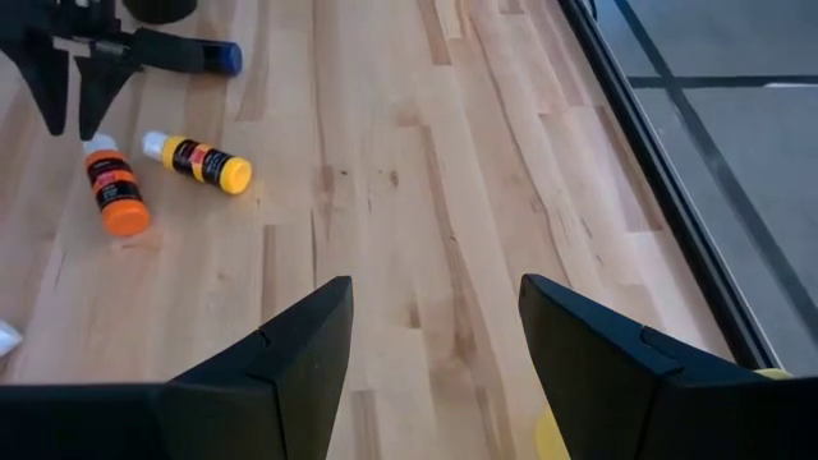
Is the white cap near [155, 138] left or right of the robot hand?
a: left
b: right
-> a: left
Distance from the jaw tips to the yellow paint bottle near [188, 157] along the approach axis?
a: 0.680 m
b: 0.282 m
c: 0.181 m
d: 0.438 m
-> b: 0.282 m
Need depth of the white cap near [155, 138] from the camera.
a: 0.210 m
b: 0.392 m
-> b: 0.392 m
